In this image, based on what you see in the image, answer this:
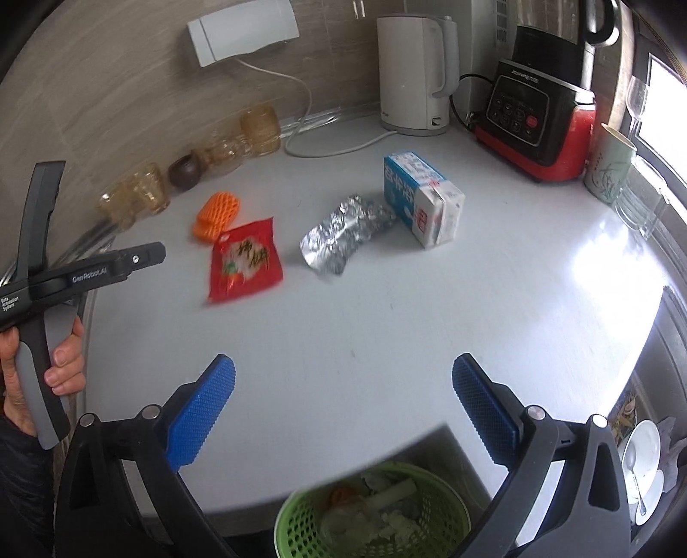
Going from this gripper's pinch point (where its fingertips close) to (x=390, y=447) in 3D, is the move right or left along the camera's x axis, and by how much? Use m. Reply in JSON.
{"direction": "right", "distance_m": 0.035}

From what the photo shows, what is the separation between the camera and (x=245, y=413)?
0.657 ft

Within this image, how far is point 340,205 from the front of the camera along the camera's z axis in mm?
309

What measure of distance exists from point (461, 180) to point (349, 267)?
231 millimetres

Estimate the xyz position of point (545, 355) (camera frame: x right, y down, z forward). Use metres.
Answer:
(0.191, 0.069, 0.189)

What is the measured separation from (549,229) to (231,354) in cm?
41.7

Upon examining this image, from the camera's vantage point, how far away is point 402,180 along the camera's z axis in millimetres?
265

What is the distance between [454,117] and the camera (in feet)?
1.50

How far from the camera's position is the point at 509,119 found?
315 millimetres

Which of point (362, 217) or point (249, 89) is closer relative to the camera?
point (362, 217)

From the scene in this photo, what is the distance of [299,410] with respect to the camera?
199mm

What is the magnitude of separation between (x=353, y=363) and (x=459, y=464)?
0.13 metres

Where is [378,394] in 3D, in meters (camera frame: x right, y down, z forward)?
(0.028, 0.091, 0.199)

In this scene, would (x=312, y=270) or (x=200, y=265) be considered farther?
(x=200, y=265)

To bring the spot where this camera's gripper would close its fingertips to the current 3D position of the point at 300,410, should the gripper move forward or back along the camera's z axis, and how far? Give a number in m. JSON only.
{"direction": "forward", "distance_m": 0.069}

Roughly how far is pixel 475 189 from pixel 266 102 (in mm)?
438

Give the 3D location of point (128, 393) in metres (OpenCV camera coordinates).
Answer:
(-0.253, 0.132, 0.214)

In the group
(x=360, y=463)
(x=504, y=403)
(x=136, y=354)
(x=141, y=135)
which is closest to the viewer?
(x=504, y=403)

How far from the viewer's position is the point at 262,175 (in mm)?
423

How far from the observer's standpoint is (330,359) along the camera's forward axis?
22.2 cm

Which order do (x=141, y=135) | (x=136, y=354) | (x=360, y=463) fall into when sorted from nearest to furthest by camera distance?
1. (x=360, y=463)
2. (x=136, y=354)
3. (x=141, y=135)

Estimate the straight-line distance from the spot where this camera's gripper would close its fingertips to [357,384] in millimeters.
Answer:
91

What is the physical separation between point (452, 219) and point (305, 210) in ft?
0.62

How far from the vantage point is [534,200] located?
1.014 feet

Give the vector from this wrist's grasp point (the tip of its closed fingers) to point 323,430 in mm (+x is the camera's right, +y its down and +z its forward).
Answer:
(-16, 81, 57)

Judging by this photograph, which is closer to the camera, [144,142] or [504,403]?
[504,403]

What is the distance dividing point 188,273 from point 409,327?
0.28 meters
